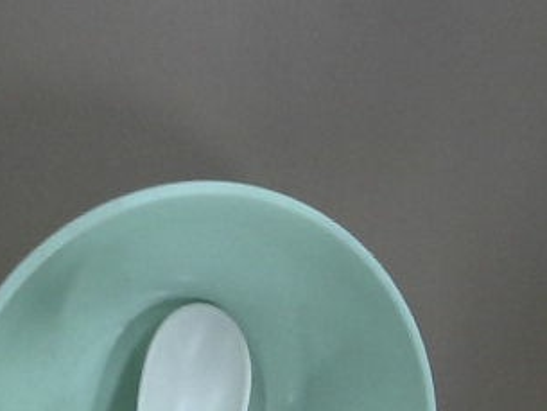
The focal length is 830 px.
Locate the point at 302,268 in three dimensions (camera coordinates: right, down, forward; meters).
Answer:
(0.008, 0.017, 0.229)

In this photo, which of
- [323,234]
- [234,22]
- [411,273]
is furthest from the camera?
[411,273]

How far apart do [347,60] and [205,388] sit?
0.12m

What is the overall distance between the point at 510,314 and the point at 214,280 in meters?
0.13

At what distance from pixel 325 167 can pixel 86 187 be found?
8.2cm

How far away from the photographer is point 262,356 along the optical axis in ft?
0.84

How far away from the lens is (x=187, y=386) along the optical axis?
0.798ft

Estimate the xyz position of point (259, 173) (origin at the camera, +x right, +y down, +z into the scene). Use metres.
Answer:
(-0.005, -0.010, 0.273)

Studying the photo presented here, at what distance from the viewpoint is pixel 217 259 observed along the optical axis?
0.23 meters

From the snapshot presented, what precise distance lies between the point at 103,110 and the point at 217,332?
76mm

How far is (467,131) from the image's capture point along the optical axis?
31.1cm

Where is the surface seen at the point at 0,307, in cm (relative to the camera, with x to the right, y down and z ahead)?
(-6.1, 2.3, 18.1)

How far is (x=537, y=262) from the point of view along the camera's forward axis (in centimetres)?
32.3

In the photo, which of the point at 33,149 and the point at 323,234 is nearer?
the point at 323,234

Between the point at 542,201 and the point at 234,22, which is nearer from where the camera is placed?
the point at 234,22

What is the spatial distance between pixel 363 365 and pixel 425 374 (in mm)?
18

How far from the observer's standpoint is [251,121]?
27.3cm

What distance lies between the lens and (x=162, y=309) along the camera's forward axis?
0.805 ft

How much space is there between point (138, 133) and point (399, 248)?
0.10 metres

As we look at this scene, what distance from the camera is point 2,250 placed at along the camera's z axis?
23.6 centimetres

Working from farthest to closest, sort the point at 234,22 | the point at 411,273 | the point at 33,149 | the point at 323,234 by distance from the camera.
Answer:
the point at 411,273 > the point at 234,22 > the point at 33,149 > the point at 323,234

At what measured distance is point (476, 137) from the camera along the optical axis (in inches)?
12.29

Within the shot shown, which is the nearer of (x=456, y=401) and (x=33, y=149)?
(x=33, y=149)
